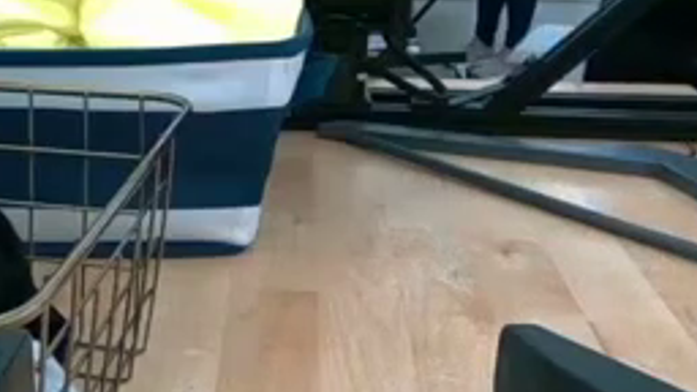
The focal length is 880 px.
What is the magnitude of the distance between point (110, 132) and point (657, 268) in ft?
1.070

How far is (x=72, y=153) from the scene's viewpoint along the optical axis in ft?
1.481

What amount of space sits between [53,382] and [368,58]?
52.5 centimetres

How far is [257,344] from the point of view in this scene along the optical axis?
0.442 m

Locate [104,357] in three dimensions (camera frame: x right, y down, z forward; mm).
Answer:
(-117, 78, 411)

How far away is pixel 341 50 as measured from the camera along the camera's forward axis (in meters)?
0.742

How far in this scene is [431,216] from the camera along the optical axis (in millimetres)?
605

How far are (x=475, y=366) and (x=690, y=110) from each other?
0.453 m

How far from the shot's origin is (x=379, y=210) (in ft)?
1.998

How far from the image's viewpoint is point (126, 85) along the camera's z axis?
1.475 ft

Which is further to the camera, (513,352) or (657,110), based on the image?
(657,110)

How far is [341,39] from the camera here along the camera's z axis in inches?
28.88

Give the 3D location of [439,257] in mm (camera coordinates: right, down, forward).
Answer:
(52, 37, 549)

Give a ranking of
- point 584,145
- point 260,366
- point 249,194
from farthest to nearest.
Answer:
point 584,145
point 249,194
point 260,366

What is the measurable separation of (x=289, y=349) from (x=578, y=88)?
1.594 ft

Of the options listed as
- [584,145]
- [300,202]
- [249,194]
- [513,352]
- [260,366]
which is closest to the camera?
[513,352]

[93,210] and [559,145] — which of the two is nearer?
[93,210]

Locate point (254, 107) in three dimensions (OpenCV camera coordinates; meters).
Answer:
(-0.051, -0.048, 0.476)

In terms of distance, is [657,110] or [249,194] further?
[657,110]

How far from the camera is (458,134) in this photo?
0.761 meters

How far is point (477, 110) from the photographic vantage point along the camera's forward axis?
0.761 metres

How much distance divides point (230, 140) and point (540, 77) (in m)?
0.356

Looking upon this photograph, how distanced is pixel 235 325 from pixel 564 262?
0.209m
